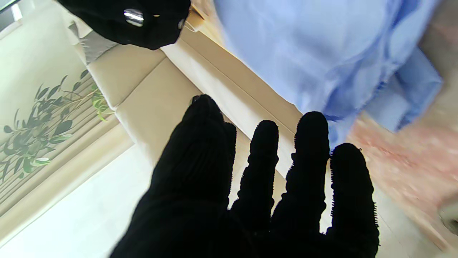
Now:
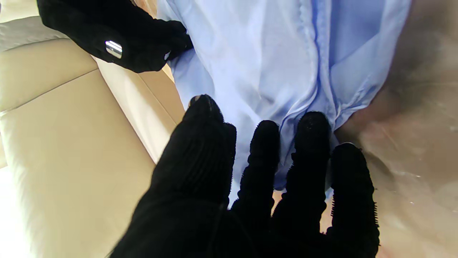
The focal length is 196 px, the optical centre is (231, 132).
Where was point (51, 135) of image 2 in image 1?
[154, 117]
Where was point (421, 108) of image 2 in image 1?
out of view
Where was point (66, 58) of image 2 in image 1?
[139, 54]
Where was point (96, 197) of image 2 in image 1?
hidden
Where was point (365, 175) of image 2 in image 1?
on the gripper
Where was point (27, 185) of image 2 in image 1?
[152, 155]
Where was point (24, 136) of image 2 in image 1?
[136, 122]
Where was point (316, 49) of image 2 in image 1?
out of view
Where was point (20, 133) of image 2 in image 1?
[132, 120]
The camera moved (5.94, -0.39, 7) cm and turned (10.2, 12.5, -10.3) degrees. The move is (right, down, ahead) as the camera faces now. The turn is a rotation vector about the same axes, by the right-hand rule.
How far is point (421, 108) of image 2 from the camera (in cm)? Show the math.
In image 1: out of view, so can't triangulate
Estimated depth ~ 8.3 cm
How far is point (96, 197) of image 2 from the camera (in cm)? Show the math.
In image 1: hidden, so can't triangulate
Estimated depth ~ 35.0 cm
